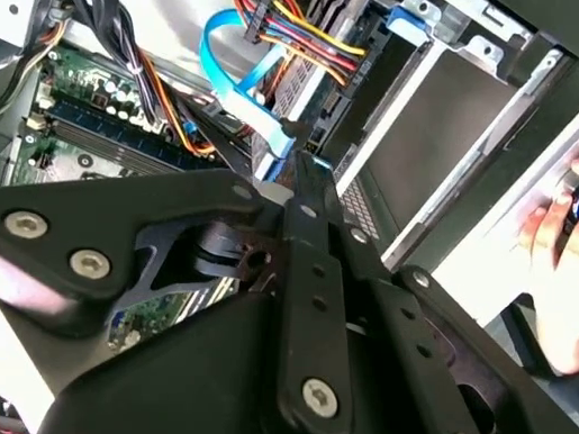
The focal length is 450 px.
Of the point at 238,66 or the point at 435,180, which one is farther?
the point at 238,66

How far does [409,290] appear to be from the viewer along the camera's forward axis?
0.373 feet

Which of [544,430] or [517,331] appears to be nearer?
[544,430]

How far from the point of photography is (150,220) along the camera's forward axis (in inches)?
3.42

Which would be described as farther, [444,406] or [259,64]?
[259,64]

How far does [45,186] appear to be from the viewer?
7.9 cm

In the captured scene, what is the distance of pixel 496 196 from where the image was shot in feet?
0.705

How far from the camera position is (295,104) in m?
0.216

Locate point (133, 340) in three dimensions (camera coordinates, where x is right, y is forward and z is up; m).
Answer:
(-0.155, 0.435, -0.122)

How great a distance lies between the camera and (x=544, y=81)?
0.191 metres

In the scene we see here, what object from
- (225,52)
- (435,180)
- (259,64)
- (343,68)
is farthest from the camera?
(225,52)

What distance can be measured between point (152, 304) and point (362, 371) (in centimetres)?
40.3

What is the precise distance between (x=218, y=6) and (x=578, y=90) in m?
0.237

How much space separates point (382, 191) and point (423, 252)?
0.301ft

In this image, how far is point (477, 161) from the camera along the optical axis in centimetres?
21.1

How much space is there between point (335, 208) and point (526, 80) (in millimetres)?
114

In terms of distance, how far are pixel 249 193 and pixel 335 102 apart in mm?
108

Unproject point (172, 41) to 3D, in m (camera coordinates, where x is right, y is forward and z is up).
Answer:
(-0.087, 0.326, 0.131)

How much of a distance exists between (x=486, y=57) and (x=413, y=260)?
0.334ft

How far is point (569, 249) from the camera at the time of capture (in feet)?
1.333

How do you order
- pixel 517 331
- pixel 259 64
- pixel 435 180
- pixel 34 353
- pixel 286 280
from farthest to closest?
pixel 517 331 > pixel 259 64 > pixel 435 180 > pixel 286 280 > pixel 34 353

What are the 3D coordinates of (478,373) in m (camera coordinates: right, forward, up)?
(0.042, 0.101, -0.035)

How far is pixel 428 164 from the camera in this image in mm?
271
